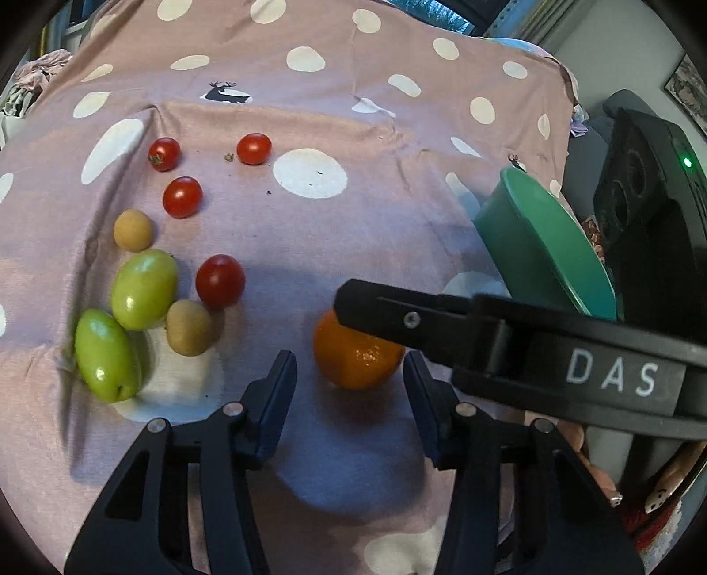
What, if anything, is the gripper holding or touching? Possibly the round orange item between its jaws
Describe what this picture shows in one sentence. A black gripper reaches toward a round orange item on a pink cloth with white spots, with small red, green and tan produce to the left and a green bowl to the right.
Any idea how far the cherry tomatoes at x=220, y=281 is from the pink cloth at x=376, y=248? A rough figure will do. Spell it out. one hundred thirteen millimetres
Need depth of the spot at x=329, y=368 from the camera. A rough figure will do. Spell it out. one hundred fifteen millimetres
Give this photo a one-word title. Produce
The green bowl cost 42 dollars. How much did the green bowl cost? The green bowl cost 42 dollars.
